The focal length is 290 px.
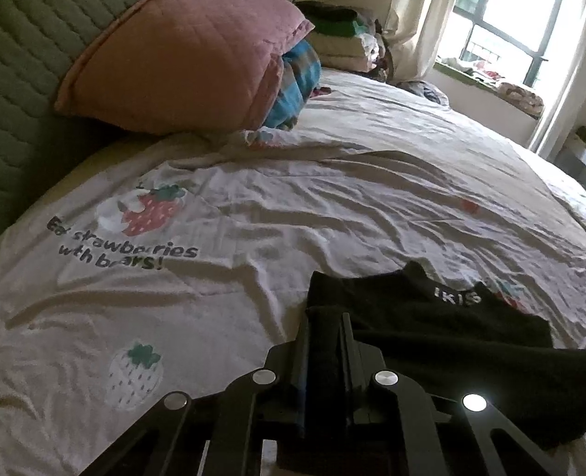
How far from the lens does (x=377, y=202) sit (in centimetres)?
47.7

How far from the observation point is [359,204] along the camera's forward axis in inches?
18.19

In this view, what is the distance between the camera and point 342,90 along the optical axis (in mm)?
1065

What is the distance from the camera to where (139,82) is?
0.416 meters

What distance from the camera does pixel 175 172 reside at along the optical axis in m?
0.444

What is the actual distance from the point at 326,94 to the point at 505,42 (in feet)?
10.005

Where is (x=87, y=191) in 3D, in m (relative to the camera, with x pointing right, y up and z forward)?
(-0.326, 0.077, 0.360)

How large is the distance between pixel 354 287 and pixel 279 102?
16.33 inches

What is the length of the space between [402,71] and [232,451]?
2575 millimetres

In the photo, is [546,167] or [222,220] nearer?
[222,220]

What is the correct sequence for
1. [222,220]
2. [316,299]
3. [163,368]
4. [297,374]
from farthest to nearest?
[222,220]
[316,299]
[163,368]
[297,374]

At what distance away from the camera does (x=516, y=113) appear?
6.413 ft

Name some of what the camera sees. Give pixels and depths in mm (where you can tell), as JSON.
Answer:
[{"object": "strawberry-print sheet", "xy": [240, 219], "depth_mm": 397}, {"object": "small black garment", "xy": [463, 344]}, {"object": "pink pillow", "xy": [185, 48], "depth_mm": 420}, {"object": "blue striped cloth", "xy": [296, 85], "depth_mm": 629}]

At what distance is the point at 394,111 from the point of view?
0.989 metres

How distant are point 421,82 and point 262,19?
201.4 cm

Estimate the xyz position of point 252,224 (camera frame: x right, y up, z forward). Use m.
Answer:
(-0.056, 0.019, 0.391)

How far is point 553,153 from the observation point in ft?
6.117

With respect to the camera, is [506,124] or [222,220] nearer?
[222,220]
